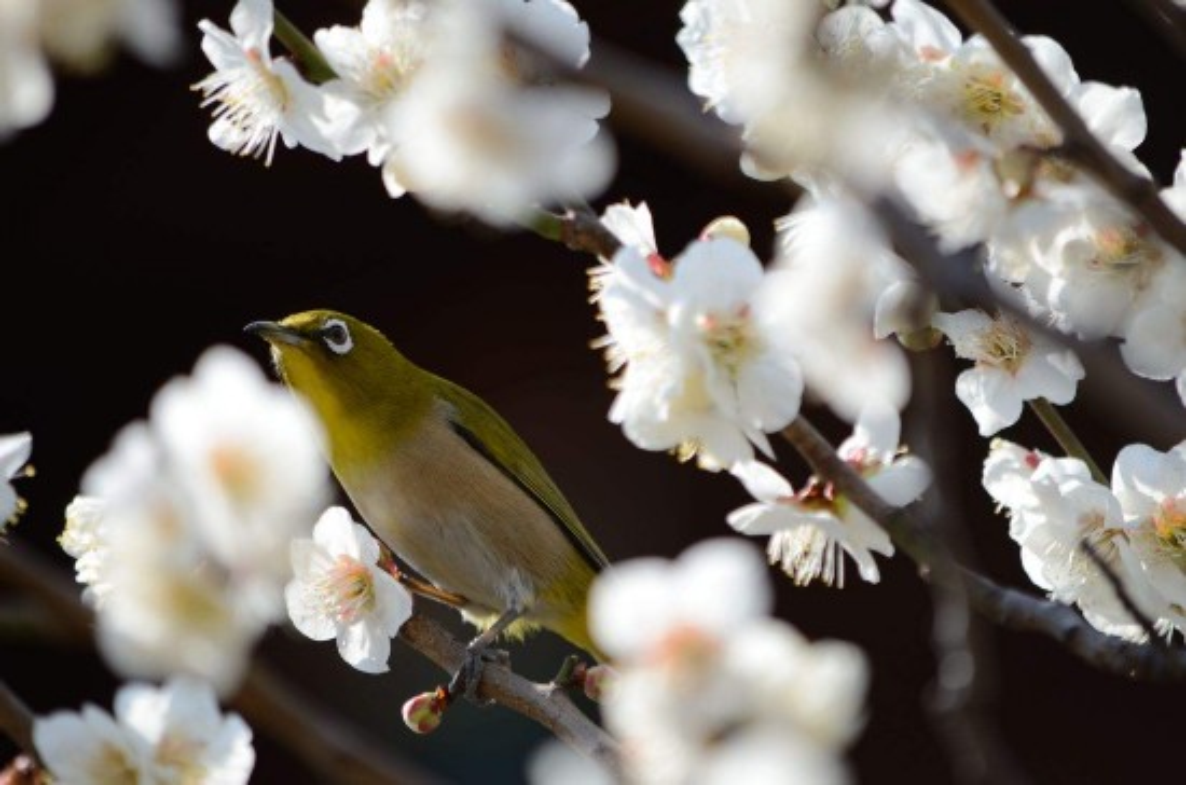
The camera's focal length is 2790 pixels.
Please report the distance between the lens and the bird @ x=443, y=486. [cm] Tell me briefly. About 51 centimetres.
